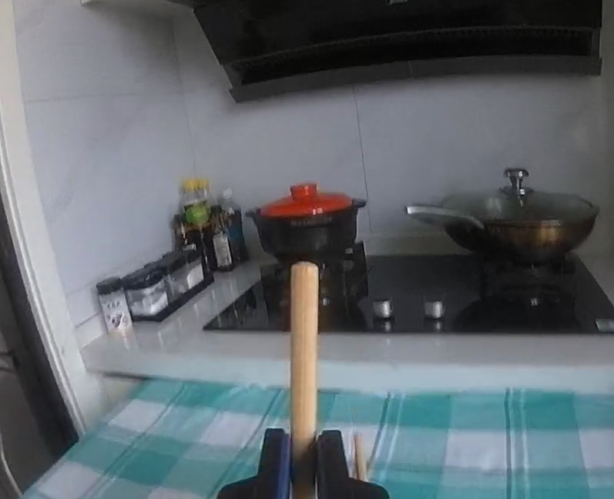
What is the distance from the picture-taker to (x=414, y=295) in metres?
0.887

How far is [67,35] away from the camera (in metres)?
0.847

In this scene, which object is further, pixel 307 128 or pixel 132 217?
pixel 307 128

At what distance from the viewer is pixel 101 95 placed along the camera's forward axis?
0.962m

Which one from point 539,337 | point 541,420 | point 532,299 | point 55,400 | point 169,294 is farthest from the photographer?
point 169,294

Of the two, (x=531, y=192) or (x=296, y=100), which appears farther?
(x=296, y=100)

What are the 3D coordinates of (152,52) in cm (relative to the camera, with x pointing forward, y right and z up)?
(113.2, -40.0, 53.1)

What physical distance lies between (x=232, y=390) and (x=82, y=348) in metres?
0.359

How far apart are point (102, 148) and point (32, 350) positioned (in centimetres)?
45.9

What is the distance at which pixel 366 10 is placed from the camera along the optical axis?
3.021 ft

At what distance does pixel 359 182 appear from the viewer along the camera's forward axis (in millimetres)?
1200

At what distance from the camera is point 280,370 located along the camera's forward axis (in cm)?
72.3

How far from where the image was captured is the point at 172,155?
1226mm

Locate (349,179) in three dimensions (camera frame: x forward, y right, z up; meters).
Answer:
(1.205, 0.108, 0.182)

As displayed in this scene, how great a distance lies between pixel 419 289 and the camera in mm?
916

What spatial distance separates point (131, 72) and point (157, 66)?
0.117 meters

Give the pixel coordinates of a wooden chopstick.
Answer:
(304, 354)

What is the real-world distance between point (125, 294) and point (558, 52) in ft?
3.485
